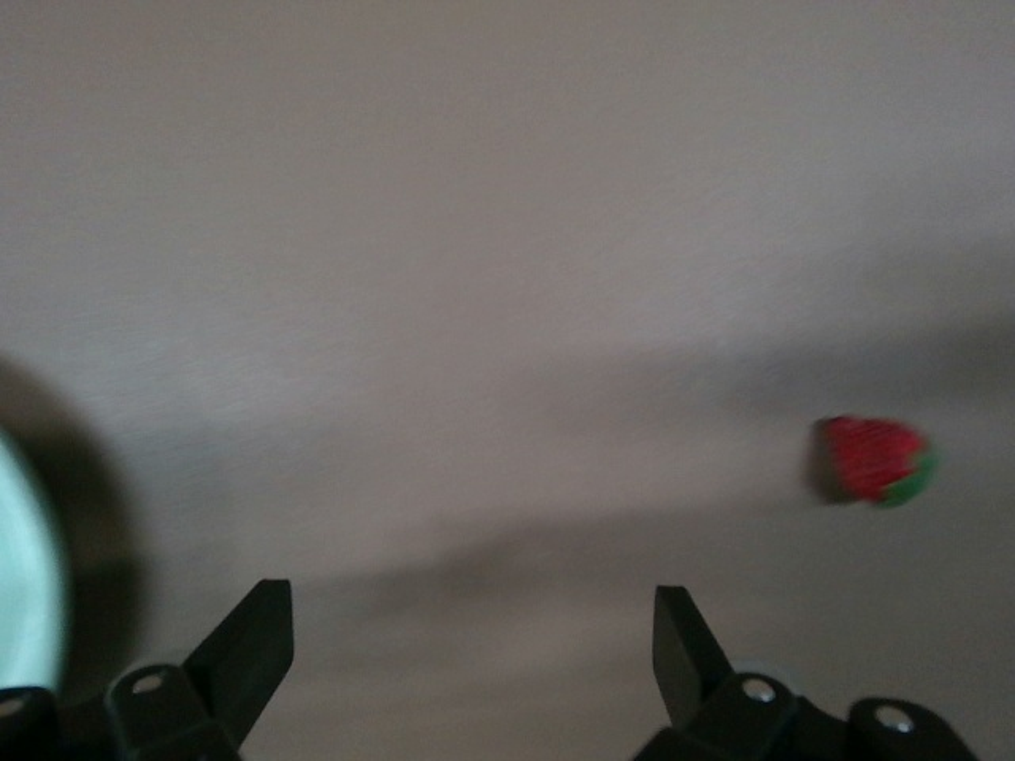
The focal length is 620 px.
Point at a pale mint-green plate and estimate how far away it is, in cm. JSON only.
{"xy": [34, 566], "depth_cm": 20.5}
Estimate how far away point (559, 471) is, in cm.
23.7
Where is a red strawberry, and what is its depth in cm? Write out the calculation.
Position in the image: (882, 460)
Endpoints: (873, 501), (881, 421)
Size in the image = √((881 - 873)² + (501 - 421)²) = 80 px
Physical size ≈ 3.0 cm
Depth = focal length × physical size / size in the image = 620 × 3.0 / 80 = 23.2 cm
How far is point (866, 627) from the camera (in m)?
0.244
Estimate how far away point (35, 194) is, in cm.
22.8
